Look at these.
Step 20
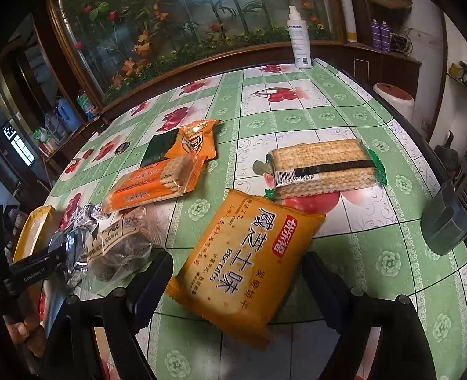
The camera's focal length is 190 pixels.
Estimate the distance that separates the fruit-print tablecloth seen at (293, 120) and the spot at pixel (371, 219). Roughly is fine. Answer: Roughly 158 mm.
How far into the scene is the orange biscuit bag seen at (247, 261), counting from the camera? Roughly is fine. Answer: Roughly 109 mm.
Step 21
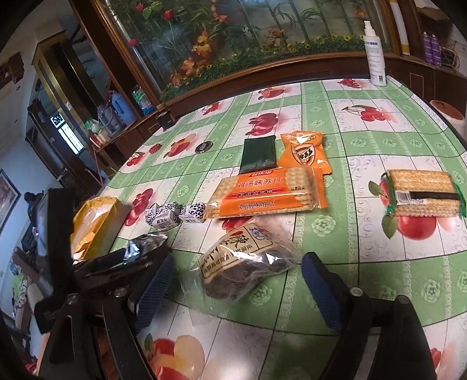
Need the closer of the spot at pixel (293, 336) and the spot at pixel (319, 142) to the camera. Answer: The spot at pixel (293, 336).
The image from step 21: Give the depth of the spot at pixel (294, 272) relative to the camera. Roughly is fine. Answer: Roughly 138 mm.
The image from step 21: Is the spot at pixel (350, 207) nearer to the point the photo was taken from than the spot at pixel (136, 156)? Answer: Yes.
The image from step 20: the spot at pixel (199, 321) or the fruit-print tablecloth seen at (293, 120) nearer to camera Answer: The spot at pixel (199, 321).
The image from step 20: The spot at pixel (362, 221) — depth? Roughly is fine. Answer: Roughly 118 mm.
